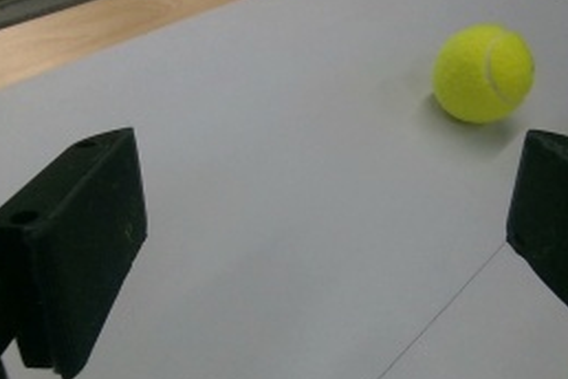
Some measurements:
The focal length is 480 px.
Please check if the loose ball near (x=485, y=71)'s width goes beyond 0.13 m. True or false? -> False.
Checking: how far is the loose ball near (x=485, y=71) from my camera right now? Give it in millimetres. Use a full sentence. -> Along the camera's viewing axis, the loose ball near (x=485, y=71) is 305 mm out.
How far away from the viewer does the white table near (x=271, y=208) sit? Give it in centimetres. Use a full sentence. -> From the viewpoint of this photo, the white table near (x=271, y=208) is 27.9 cm away.
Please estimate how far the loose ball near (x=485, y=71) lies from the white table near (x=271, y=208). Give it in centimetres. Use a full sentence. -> As the crow flies, the loose ball near (x=485, y=71) to the white table near (x=271, y=208) is 16.3 cm.
